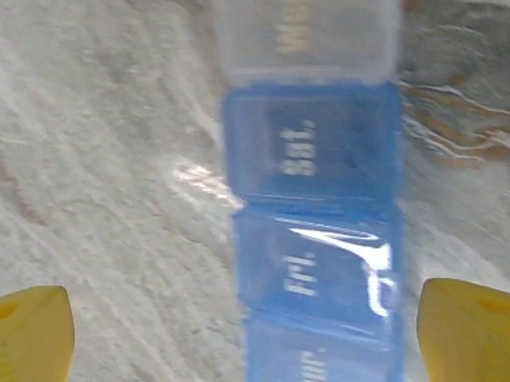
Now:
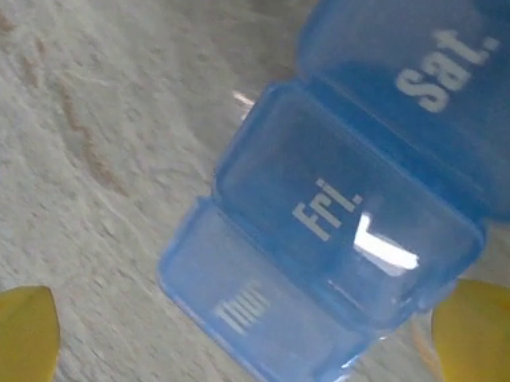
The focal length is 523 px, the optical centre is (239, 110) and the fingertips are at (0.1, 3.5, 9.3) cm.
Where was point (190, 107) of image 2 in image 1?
[82, 152]
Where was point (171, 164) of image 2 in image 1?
[74, 196]
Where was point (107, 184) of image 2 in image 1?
[32, 219]
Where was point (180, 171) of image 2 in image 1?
[81, 200]
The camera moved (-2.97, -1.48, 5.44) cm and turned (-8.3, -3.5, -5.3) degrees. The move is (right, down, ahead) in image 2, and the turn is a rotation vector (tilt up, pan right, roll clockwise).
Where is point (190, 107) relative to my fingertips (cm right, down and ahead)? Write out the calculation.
In image 1: (82, 152)
Lens distortion: small
With the camera's turn undone = (82, 152) rotated by (8.3, 3.5, 5.3) degrees = (116, 63)
Shift in x = 116 − 190 = -74 px
Pixels from centre = 116 − 239 = -123 px
Depth = (focal length × move right − pixels from centre × move ahead) / shift = (523 × (-2.97) − (-123) × 5.44) / (-74) = (-1553.31 − (-669.12)) / (-74) = -884.19 / (-74) = 11.9 cm
Right of the camera = (x − centre x) × depth / focal length = (190 − 239) × 11.9 / 523 = -1.1 cm
Down from the camera = (y − centre y) × depth / focal length = (107 − 110) × 11.9 / 523 = -0.1 cm
Offset = (right, down, depth) − fingertips = (-1.1, -0.1, 11.9) − (0.1, 3.5, 9.3) = (-1.2, -3.6, 2.6) cm
Between the fingers? no
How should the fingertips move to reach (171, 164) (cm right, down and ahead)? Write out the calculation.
In image 1: (74, 196)
Lens distortion: small
With the camera's turn undone = (74, 196) rotated by (8.3, 3.5, 5.3) degrees = (107, 105)
Shift in x = 107 − 171 = -64 px
Pixels from centre = 107 − 239 = -132 px
Depth = (focal length × move right − pixels from centre × move ahead) / shift = (523 × (-2.97) − (-132) × 5.44) / (-64) = (-1553.31 − (-718.08)) / (-64) = -835.23 / (-64) = 13.1 cm
Right of the camera = (x − centre x) × depth / focal length = (171 − 239) × 13.1 / 523 = -1.7 cm
Down from the camera = (y − centre y) × depth / focal length = (164 − 110) × 13.1 / 523 = 1.4 cm
Offset = (right, down, depth) − fingertips = (-1.7, 1.4, 13.1) − (0.1, 3.5, 9.3) = (-1.8, -2.1, 3.8) cm
Between the fingers? no
